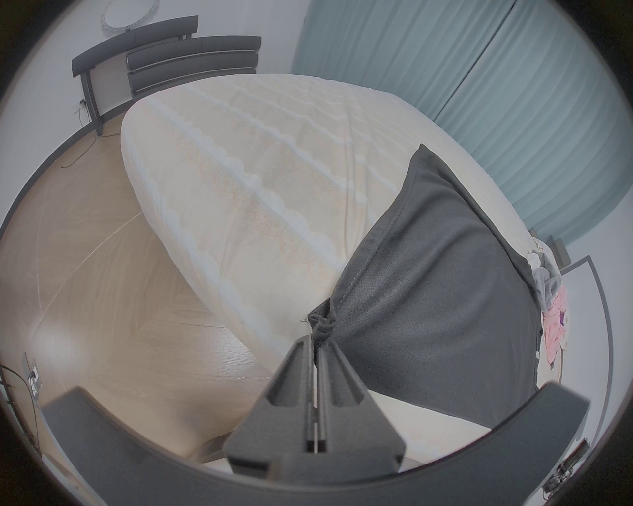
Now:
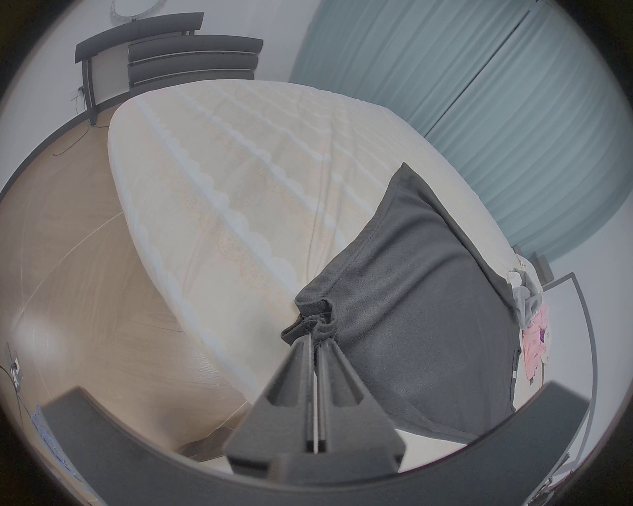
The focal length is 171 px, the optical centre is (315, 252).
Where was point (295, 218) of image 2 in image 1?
[327, 195]
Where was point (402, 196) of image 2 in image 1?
[423, 174]
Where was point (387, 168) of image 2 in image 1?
[404, 150]
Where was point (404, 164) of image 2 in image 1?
[421, 145]
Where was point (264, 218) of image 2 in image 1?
[298, 195]
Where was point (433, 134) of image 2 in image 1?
[440, 119]
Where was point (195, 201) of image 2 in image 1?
[227, 183]
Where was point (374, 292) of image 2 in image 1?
[410, 264]
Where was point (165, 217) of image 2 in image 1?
[196, 200]
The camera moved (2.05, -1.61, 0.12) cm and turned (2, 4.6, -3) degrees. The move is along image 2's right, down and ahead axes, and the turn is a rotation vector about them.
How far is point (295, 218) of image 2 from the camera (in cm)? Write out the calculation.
In image 1: (327, 195)
Lens distortion: small
Corrected for the turn = (327, 195) rotated by (-2, -4.6, 3) degrees = (316, 202)
Shift in x = 316 - 295 = 21 px
Pixels from centre = 316 - 315 = 1 px
Depth = (focal length * move right - pixels from centre * move ahead) / shift = (171 * 2.05 - 1 * 0.12) / 21 = (350.55 - 0.12) / 21 = 350.43 / 21 = 16.7 cm
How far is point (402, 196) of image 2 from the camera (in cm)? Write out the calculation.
In image 1: (423, 174)
Lens distortion: too large to triangulate
Depth: about 25.5 cm
